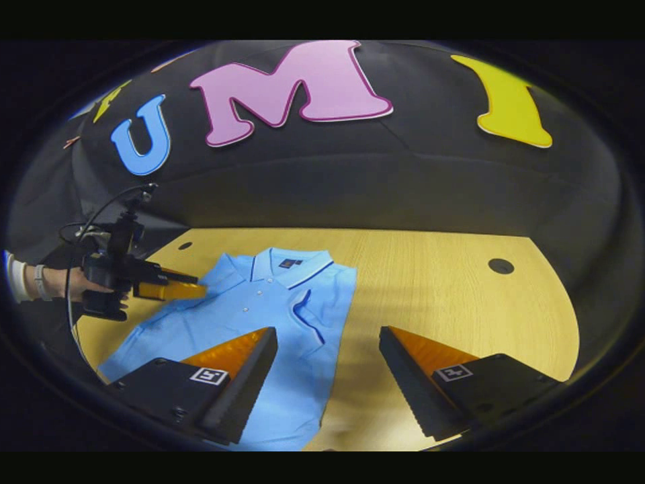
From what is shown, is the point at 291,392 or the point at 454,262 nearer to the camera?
the point at 291,392

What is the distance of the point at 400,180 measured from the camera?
1.213 ft

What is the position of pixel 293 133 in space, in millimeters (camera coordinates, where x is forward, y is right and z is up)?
(319, -52, 230)

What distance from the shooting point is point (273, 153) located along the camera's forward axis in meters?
0.365

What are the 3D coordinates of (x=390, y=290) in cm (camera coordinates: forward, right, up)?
(33.0, 11.7, -9.4)

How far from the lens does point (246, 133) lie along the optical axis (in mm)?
321

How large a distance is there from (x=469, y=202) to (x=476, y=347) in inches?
13.53

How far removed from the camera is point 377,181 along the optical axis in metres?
0.388

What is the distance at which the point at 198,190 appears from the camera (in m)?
0.483

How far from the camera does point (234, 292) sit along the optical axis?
373mm

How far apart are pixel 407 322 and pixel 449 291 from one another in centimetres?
11.4

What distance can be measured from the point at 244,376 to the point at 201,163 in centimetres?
51.3

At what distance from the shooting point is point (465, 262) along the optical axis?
0.358 metres

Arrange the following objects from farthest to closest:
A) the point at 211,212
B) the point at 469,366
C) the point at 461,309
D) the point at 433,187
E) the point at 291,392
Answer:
the point at 211,212 → the point at 433,187 → the point at 461,309 → the point at 291,392 → the point at 469,366

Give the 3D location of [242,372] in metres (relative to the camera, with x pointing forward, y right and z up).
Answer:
(0.074, -0.040, -0.072)

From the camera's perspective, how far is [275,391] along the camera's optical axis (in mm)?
186

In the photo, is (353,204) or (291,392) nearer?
(291,392)

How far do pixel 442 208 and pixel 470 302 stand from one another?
24.7cm

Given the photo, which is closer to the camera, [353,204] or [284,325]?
[284,325]

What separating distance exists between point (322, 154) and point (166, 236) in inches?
25.93

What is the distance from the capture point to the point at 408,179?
36.3 centimetres

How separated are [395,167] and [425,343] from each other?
34.8 centimetres

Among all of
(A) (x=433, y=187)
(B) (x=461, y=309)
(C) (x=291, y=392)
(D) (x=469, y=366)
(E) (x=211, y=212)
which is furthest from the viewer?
(E) (x=211, y=212)
